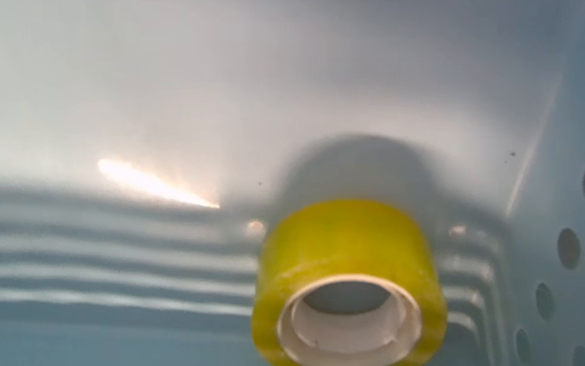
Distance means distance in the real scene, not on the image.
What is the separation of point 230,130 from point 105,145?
2.9cm

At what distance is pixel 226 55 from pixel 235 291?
0.203ft

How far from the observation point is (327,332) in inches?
4.21

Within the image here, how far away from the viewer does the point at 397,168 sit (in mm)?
96

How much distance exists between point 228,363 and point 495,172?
0.276ft

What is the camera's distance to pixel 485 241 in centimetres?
10.5

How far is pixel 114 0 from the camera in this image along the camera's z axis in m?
0.082

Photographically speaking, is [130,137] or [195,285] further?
[195,285]

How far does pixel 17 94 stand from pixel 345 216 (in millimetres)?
76

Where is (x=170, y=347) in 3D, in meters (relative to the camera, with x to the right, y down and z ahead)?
(-0.034, 0.043, 0.120)

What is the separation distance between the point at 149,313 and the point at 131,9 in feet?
0.258

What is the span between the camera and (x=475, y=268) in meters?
0.109

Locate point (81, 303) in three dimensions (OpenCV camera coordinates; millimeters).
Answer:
(-60, 32, 124)

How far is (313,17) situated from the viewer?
0.081 metres

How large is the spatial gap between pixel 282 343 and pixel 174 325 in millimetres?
39

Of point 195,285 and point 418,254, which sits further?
point 195,285

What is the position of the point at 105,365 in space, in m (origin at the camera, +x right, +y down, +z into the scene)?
(-0.050, 0.046, 0.116)

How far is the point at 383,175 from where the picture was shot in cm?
9.8

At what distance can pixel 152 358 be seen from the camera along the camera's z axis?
0.117 m

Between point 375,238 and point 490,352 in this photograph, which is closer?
point 375,238

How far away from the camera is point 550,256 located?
0.294 feet
